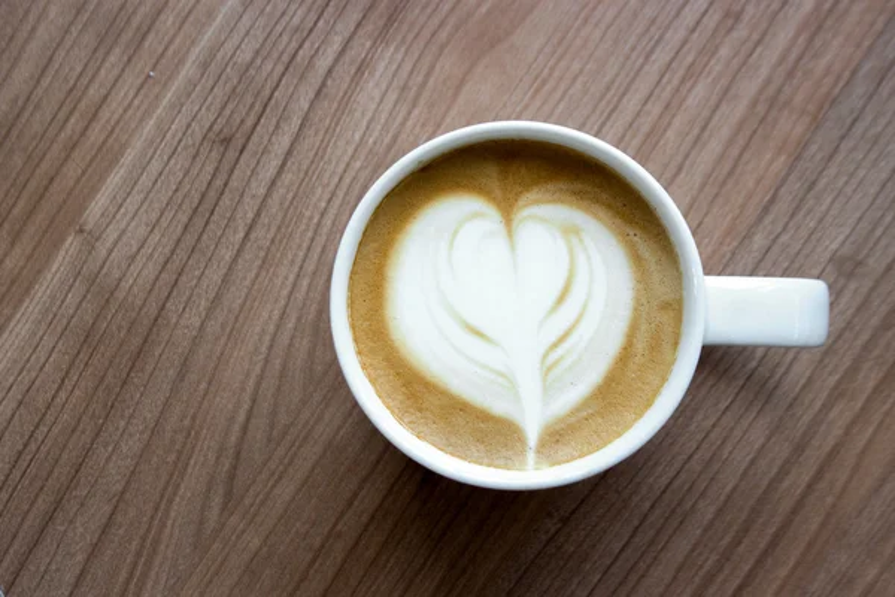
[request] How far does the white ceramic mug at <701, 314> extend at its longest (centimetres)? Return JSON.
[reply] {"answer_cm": 11.7}
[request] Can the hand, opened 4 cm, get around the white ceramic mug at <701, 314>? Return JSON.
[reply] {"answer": false}
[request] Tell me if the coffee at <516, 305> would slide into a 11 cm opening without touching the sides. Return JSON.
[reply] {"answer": true}
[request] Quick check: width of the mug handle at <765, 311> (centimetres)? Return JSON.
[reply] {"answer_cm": 1.6}
